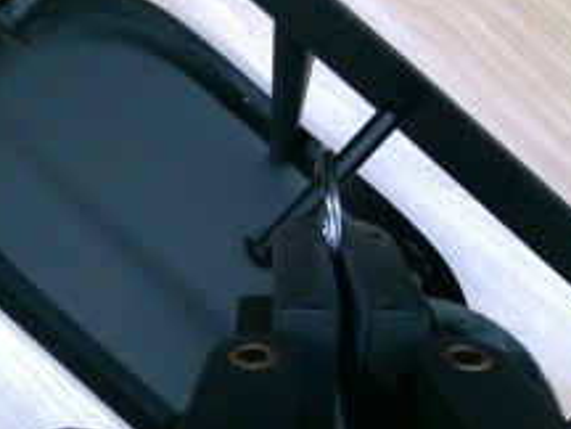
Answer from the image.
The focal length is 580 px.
**Question:** what is distance between the surface at (x=305, y=247) and the surface at (x=54, y=189)
Report lengths in centimetres. A rough figure will do.
**Answer:** 23

**Question:** i need the depth for the surface at (x=54, y=189)
Report lengths in centimetres. A rough figure will do.
**Answer:** 29

**Question:** What's the distance from my viewpoint to the surface at (x=347, y=112) in centimetres? A rough figure will do.
**Answer:** 30

**Question:** Estimate depth: the surface at (x=416, y=48). Report lengths in centimetres. A rough figure will do.
**Answer:** 31

**Question:** Out of the surface at (x=212, y=99) and the surface at (x=305, y=247), which one is the farther away?
**Answer:** surface at (x=212, y=99)

**Question:** How far is the surface at (x=173, y=133) from where the picture was taken in centimetres? A rough figure will do.
**Answer:** 29

**Question:** Tell me the distance from the viewpoint to the surface at (x=233, y=173). Report lengths in centimetres. A rough figure will do.
**Answer:** 29

